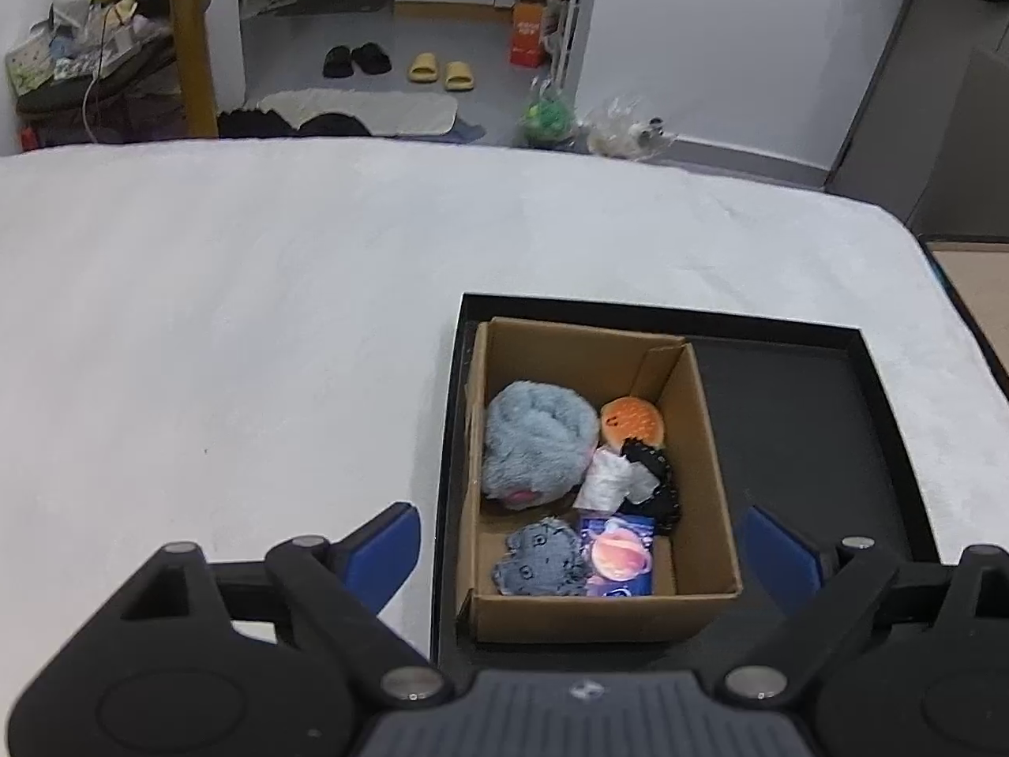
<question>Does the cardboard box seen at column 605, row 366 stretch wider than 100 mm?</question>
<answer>yep</answer>
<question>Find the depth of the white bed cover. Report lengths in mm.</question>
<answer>475</answer>
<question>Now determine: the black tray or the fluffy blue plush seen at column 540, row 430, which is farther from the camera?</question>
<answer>black tray</answer>
